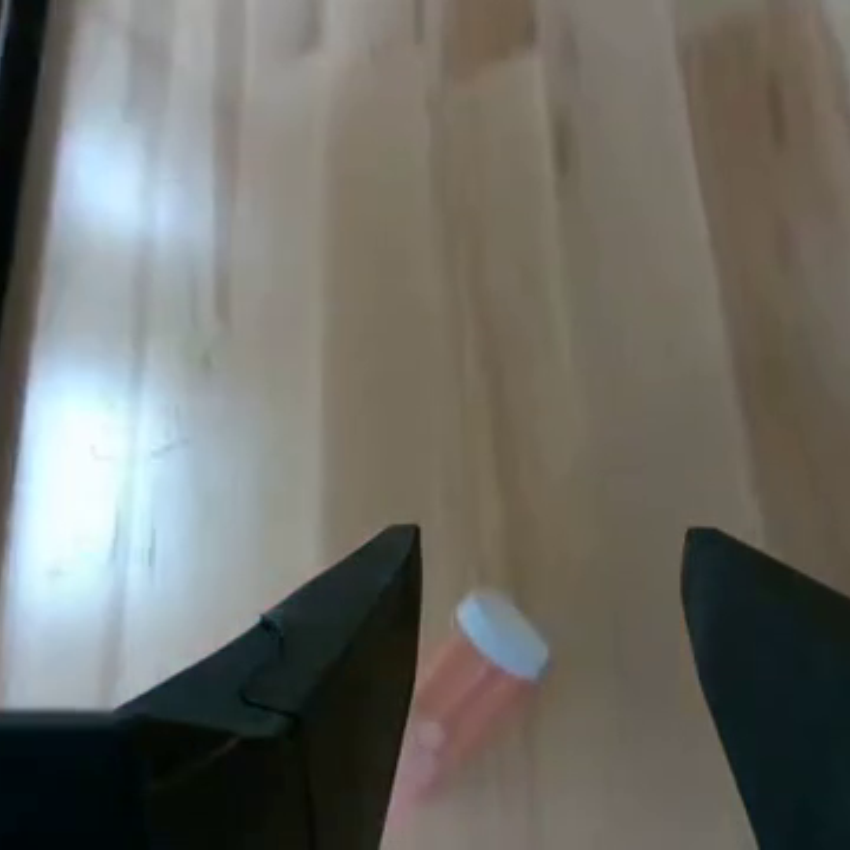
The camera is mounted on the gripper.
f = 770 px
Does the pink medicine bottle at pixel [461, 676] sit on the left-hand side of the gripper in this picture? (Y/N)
Y
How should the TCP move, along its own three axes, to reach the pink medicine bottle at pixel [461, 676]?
20 mm to the left, 82 mm down, 80 mm forward
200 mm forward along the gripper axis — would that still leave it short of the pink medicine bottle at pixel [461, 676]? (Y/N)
N
